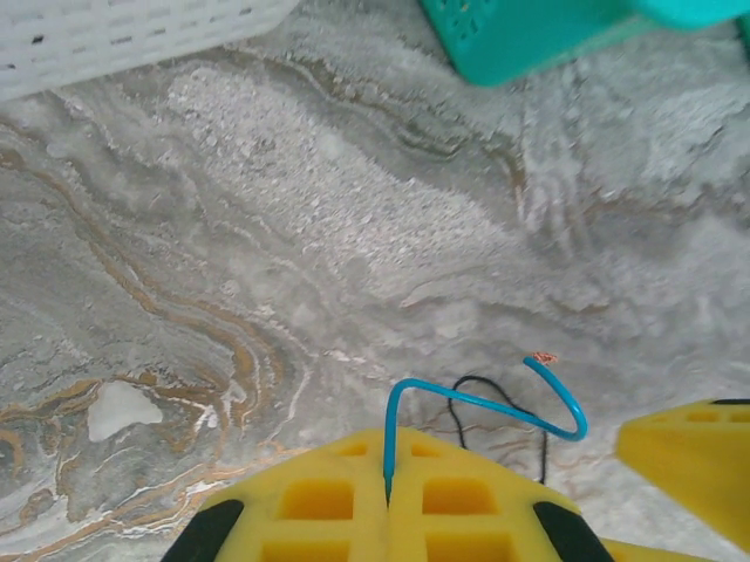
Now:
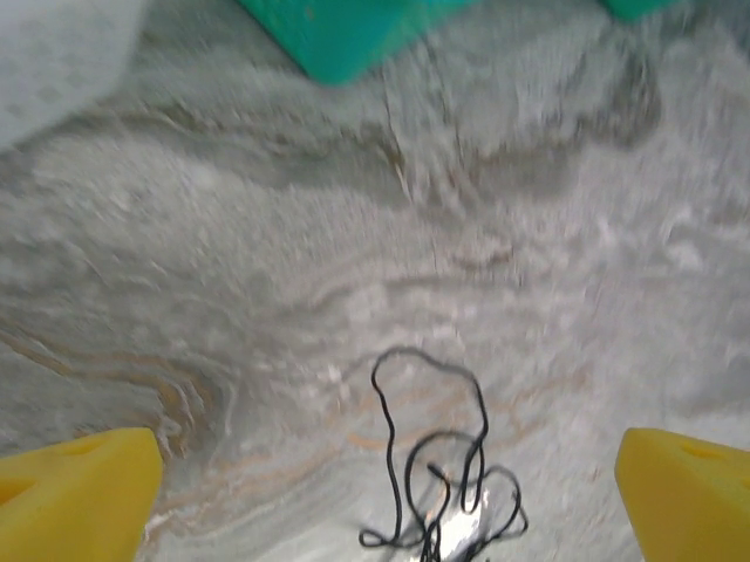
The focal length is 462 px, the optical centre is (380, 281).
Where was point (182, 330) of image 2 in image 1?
[271, 296]
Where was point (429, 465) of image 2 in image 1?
hidden
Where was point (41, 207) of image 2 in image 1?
[167, 131]
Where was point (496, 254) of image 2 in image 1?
[592, 304]
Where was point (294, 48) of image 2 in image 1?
[452, 37]
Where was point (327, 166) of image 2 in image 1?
[451, 167]
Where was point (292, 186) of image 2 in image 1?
[412, 178]
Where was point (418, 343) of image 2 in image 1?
[497, 375]
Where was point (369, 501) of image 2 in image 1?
hidden
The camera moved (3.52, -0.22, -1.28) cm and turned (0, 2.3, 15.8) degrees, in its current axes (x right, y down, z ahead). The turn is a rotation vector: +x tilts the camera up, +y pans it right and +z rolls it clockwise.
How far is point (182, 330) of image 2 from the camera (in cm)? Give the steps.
In image 1: (271, 296)
Lens distortion: small
Corrected for the turn = (271, 296) rotated by (0, -2.3, -15.8) degrees = (260, 328)
Parallax in x = 260 - 182 = 78 px
Pixels from centre = 260 - 380 = -120 px
Depth = (focal length * move right - pixels from centre * move ahead) / parallax = (462 * 3.52 - (-120) * (-1.28)) / 78 = (1626.24 - 153.6) / 78 = 1472.64 / 78 = 18.9 cm
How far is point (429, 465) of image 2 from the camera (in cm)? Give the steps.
In image 1: hidden, so can't triangulate
Estimated depth: about 20.7 cm
